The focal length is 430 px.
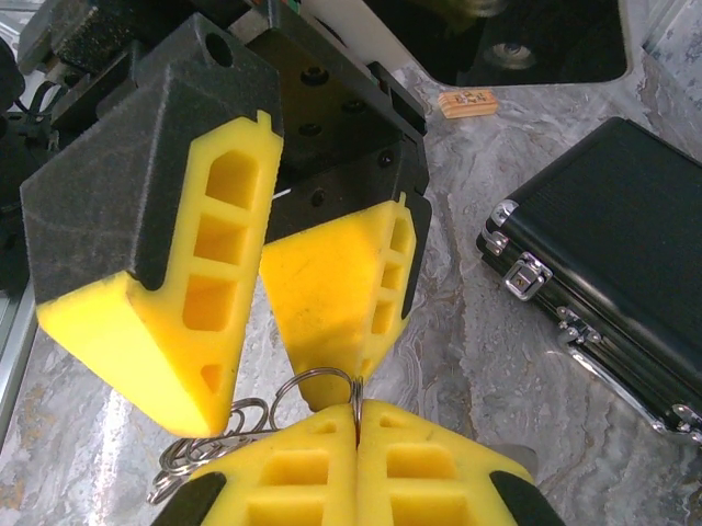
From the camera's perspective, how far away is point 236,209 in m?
0.078

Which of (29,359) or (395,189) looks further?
(29,359)

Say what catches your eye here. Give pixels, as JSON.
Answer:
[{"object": "silvery metal keyring", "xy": [316, 381]}]

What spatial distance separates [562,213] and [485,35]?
27.0 cm

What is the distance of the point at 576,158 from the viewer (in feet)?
1.186

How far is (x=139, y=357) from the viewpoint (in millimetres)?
72

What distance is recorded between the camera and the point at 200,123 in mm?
70

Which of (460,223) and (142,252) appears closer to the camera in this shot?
(142,252)

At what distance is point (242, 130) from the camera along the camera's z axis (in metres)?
0.078

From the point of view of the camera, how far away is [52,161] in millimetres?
86

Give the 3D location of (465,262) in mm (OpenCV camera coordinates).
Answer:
(98, -1, 371)

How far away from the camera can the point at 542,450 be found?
0.291 metres

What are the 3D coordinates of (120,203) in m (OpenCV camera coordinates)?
(-0.037, -0.010, 0.068)

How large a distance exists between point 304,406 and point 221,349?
0.750 ft

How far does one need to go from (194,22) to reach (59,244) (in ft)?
0.153

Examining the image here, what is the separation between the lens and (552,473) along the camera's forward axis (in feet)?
0.930

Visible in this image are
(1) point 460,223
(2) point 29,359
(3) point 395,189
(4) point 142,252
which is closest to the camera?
(4) point 142,252

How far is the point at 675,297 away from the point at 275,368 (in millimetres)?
279
